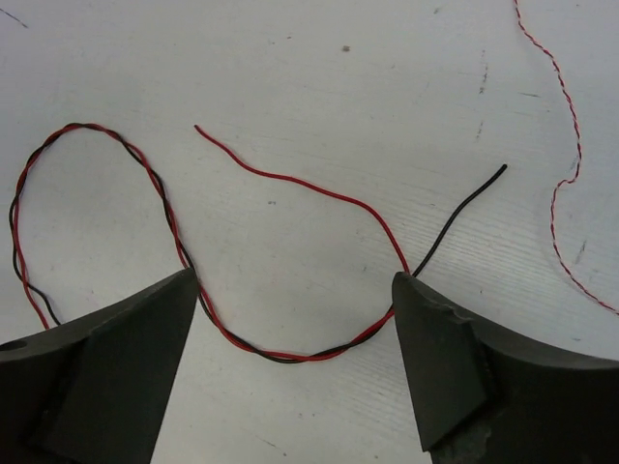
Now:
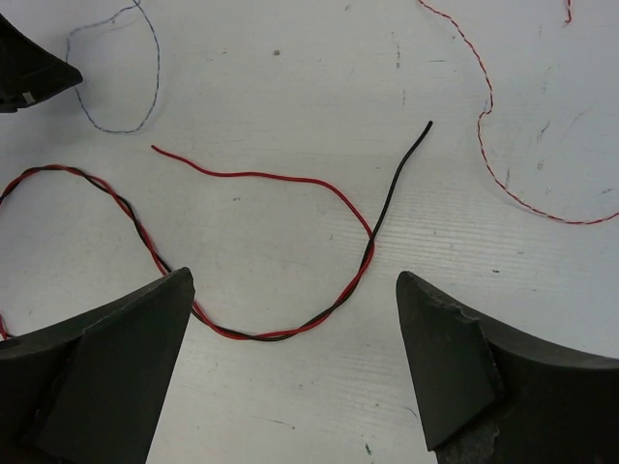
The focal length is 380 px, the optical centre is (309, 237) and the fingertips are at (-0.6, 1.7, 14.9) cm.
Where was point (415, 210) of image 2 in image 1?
[464, 261]
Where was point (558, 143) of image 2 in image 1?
out of view
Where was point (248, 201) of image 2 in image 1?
[283, 208]
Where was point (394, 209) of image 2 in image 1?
[441, 255]
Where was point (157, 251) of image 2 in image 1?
[180, 238]
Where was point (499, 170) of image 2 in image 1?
[568, 248]
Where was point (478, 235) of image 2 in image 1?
[530, 307]
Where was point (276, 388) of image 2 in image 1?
[275, 409]
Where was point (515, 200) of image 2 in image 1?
[579, 287]
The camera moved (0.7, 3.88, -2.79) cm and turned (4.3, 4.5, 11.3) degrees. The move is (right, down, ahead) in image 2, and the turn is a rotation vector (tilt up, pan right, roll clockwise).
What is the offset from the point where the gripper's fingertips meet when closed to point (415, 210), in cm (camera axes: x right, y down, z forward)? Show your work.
In image 1: (464, 261)
Lens distortion: small
Corrected for the turn = (464, 261) rotated by (-4.3, -4.5, -11.3) degrees = (435, 261)
Shift in y = 261 − 210 = 51 px
Pixels from centre = 261 − 237 = 24 px
Depth = (focal length × move down − pixels from centre × move ahead) ÷ shift = (380 × 3.88 − 24 × (-2.79)) ÷ 51 = (1474.4 − (-66.96)) ÷ 51 = 1541.36 ÷ 51 = 30.2 cm
Right of the camera = (x − centre x) × depth ÷ focal length = (415 − 309) × 30.2 ÷ 380 = 8.4 cm
Down from the camera = (y − centre y) × depth ÷ focal length = (210 − 237) × 30.2 ÷ 380 = -2.1 cm
From the fingertips = (right, down, depth) − fingertips = (8.4, -2.1, 30.2) − (-0.6, 1.7, 14.9) = (9.0, -3.8, 15.3) cm
Would the fingertips close on that exact spot? no
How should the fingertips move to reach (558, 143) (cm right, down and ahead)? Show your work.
In image 1: out of view, so can't triangulate
Depth by eye ≈ 27.2 cm
Right of the camera ≈ 18.1 cm
Down from the camera ≈ -6.8 cm
From the fingertips = (right, down, depth) − fingertips = (18.1, -6.8, 27.2) − (-0.6, 1.7, 14.9) = (18.7, -8.5, 12.3) cm
Would the fingertips close on that exact spot? no
